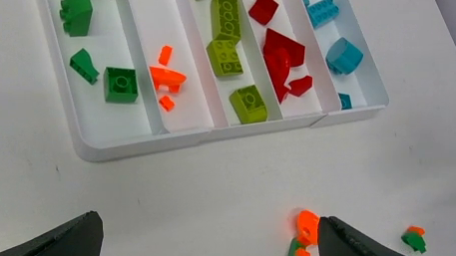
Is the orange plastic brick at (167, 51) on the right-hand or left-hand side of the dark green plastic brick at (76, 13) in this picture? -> right
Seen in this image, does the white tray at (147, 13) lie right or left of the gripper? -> left
